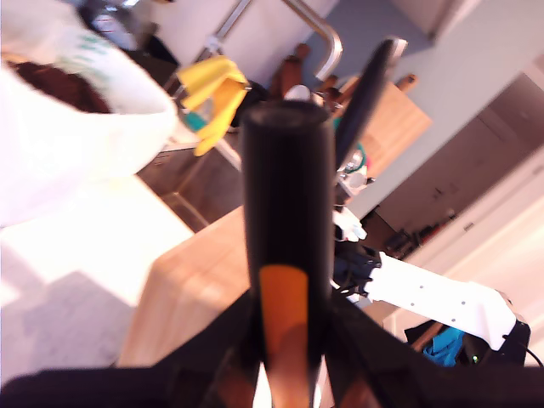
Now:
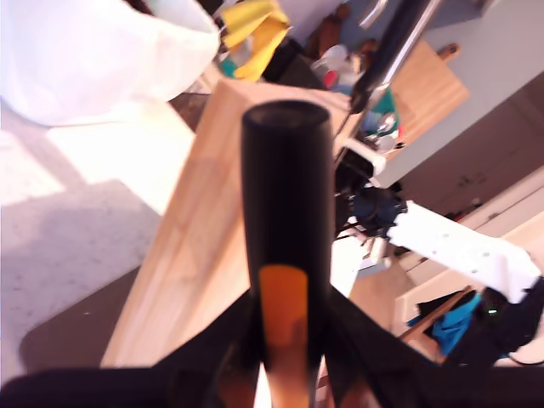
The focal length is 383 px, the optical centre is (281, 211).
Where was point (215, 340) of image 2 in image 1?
on the gripper
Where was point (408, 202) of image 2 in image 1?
[381, 255]
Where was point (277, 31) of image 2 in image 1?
[237, 90]
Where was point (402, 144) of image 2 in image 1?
[371, 179]
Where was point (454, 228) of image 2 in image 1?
[430, 277]
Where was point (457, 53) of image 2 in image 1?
[415, 83]
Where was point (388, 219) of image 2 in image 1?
[363, 275]
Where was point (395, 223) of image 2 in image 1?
[371, 278]
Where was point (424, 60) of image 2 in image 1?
[384, 92]
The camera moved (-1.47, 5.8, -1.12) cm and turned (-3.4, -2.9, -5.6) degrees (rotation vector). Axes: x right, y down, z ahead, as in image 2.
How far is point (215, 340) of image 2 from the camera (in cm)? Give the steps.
Match in image 1: it moves with the camera, so can't triangulate
Depth by eye ≈ 9.1 cm
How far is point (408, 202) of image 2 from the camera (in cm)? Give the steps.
Match in image 1: (381, 255)
Lens distortion: small
With the camera's turn undone = (381, 255) rotated by (3.4, 2.9, 5.6) degrees = (398, 243)
Parallax in y = 243 - 202 = 41 px
Pixels from centre = 243 - 211 = 32 px
Depth = (focal length × move down - pixels from centre × move ahead) / parallax = (383 × 5.8 - 32 × (-1.12)) / 41 = (2221.4 - (-35.84)) / 41 = 2257.24 / 41 = 55.1 cm
